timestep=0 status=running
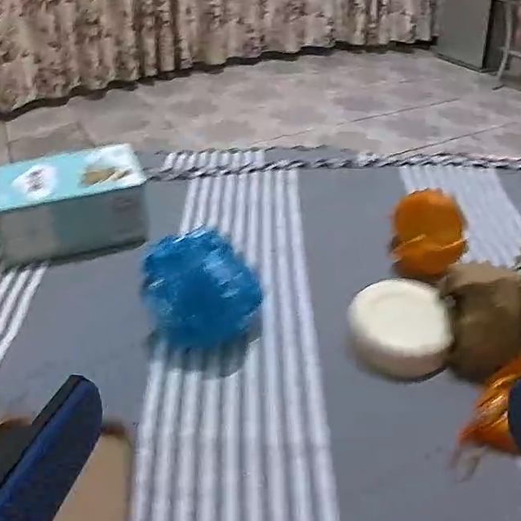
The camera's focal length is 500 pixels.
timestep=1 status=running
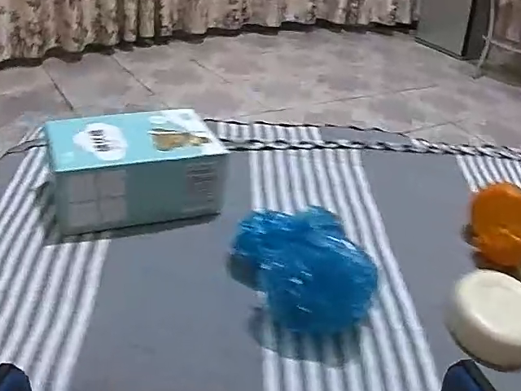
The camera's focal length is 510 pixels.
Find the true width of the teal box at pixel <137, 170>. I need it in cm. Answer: 10.9 centimeters.
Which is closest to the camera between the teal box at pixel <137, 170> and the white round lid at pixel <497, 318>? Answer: The white round lid.
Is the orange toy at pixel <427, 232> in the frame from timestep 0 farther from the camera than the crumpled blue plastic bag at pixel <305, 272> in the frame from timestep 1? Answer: Yes.
